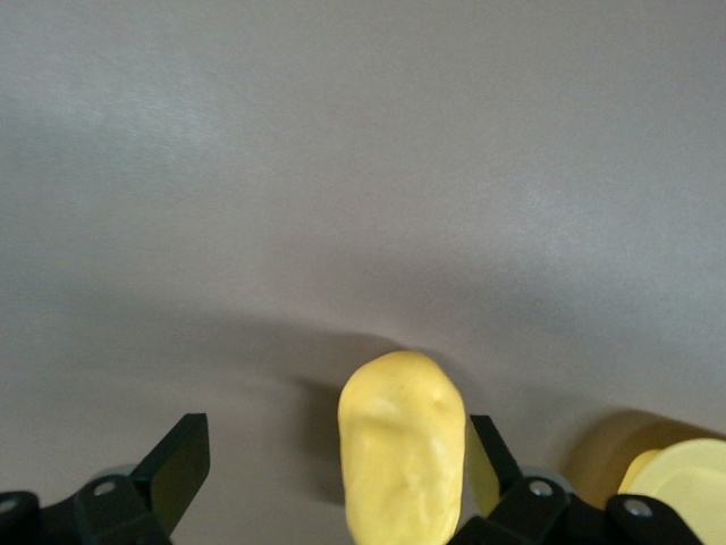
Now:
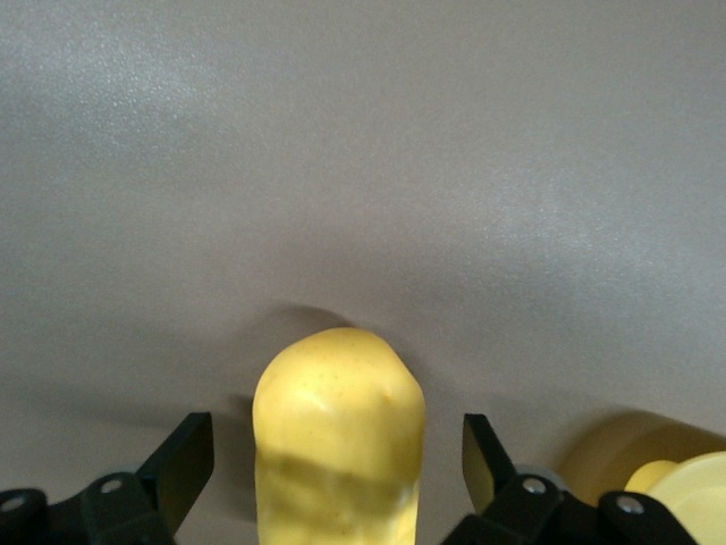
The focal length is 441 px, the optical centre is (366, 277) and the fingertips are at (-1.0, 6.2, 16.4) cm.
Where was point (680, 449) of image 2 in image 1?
[669, 440]
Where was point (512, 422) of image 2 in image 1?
[530, 422]
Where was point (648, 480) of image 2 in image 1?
[640, 466]
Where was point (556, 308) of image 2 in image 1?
[564, 324]
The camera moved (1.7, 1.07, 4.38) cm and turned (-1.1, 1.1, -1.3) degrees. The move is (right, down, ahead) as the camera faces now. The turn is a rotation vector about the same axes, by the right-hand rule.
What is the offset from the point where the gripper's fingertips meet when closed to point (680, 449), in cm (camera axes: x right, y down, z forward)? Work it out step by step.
Same point in image 1: (669, 440)
Lens distortion: small
Without the rotation = (669, 440) rotated by (1.1, -1.1, 1.3) degrees = (651, 435)
Disparity in x = 651 - 680 = -29 px
Pixels from centre = 651 - 366 = 285 px
Depth = (focal length * move right - pixels from centre * move ahead) / disparity = (441 * 1.7 - 285 * 4.38) / (-29) = (749.7 - 1248.3) / (-29) = -498.6 / (-29) = 17.2 cm
Right of the camera ~ 12.4 cm
Down from the camera ~ 6.8 cm
From the fingertips = (right, down, depth) - fingertips = (12.4, 6.8, 17.2) - (-1.0, 6.2, 16.4) = (13.4, 0.6, 0.8) cm
Between the fingers? no
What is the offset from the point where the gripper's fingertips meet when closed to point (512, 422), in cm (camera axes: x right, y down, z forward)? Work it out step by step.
Same point in image 1: (530, 422)
Lens distortion: small
Without the rotation = (530, 422) rotated by (1.1, -1.1, 1.3) degrees = (516, 415)
Disparity in y = 415 - 422 = -7 px, too small to triangulate
Depth by eye ~ 17.4 cm
Right of the camera = (x - centre x) * depth / focal length = (512 - 366) * 17.4 / 441 = 5.8 cm
Down from the camera = (y - centre y) * depth / focal length = (422 - 277) * 17.4 / 441 = 5.7 cm
From the fingertips = (right, down, depth) - fingertips = (5.8, 5.7, 17.4) - (-1.0, 6.2, 16.4) = (6.8, -0.5, 1.0) cm
Between the fingers? no
